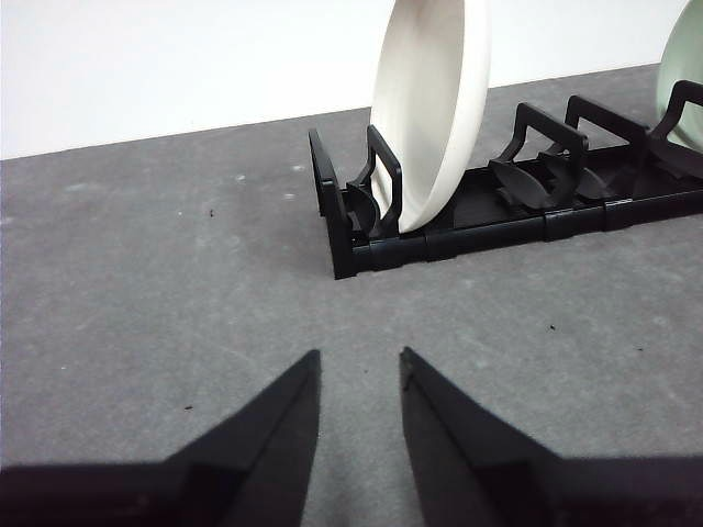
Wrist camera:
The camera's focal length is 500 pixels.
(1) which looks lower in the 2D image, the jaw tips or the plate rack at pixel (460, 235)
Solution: the jaw tips
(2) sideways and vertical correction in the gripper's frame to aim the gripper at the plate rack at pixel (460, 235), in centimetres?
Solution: right: 7.5; down: 3.8
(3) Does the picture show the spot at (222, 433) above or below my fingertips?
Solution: below
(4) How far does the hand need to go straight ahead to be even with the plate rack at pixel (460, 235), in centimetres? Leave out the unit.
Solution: 23.9
